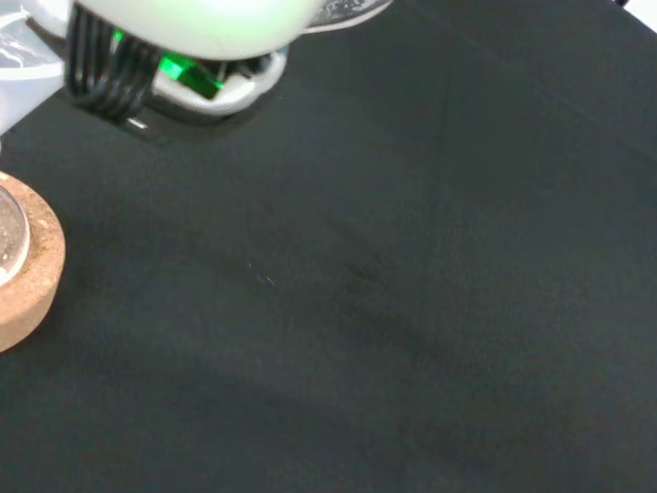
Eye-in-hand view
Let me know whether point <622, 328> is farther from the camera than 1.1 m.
no
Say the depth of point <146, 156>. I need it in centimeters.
Depth: 35.6 cm.
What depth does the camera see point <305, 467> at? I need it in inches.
Roughly 12.0 in.
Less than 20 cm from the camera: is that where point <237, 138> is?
no
